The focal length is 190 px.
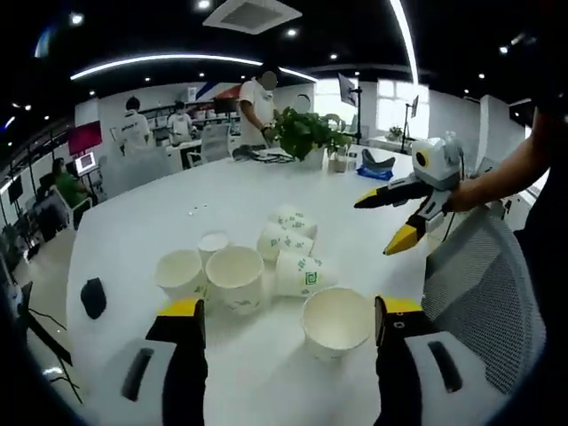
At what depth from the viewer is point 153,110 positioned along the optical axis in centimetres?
326.8

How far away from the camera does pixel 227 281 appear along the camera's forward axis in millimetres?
196

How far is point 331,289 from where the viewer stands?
7.18 inches

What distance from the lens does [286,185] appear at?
0.712 m

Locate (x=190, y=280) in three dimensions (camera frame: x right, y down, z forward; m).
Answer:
(-0.115, 0.079, 0.189)

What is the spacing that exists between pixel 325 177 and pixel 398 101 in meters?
5.162

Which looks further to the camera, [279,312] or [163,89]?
[163,89]

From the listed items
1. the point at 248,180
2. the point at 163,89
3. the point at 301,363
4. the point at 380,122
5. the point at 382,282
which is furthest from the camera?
the point at 380,122

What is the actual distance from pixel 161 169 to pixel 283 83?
649.5 cm

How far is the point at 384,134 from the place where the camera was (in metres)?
4.370

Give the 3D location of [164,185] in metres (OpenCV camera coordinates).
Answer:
(-0.588, -0.125, 0.752)

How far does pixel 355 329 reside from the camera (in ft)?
0.464

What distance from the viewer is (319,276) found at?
0.784ft

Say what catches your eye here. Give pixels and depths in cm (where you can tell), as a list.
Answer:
- potted plant (306, 133): 75.9 cm
- white table (169, 200): 59.8 cm
- grey mesh chair (485, 274)

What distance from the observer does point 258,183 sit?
0.730 m

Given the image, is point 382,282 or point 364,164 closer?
point 382,282

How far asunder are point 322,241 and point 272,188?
13.53 inches

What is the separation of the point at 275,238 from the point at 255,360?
191 millimetres
